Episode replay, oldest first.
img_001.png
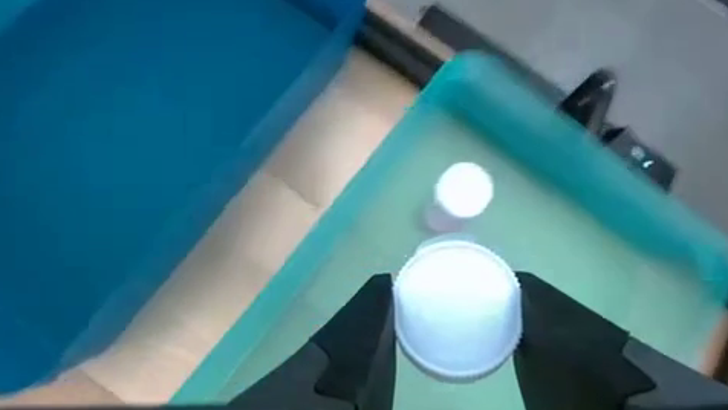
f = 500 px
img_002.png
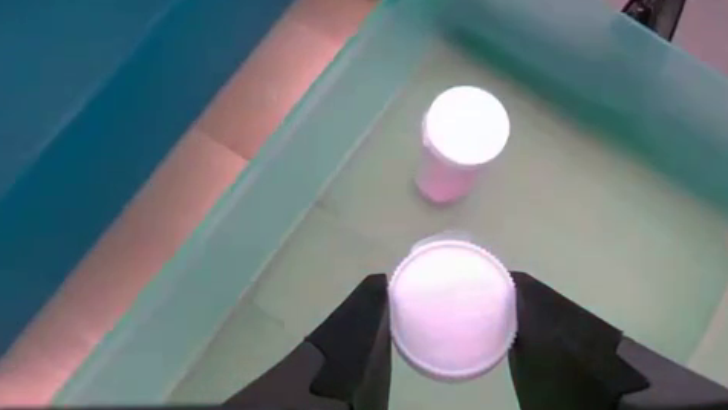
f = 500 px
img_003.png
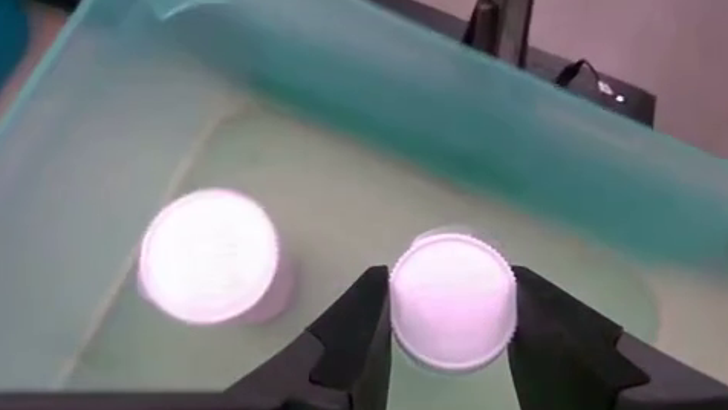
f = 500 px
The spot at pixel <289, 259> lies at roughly 16.0 cm from the camera.
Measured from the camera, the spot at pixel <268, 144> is 17.0 cm away.
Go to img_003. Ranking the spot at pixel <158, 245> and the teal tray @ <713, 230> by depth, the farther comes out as the teal tray @ <713, 230>.
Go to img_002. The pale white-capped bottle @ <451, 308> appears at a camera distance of 9.2 cm.
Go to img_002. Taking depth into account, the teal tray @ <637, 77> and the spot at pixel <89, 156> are 19.4 cm apart.
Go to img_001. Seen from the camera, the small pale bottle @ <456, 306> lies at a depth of 9.1 cm.
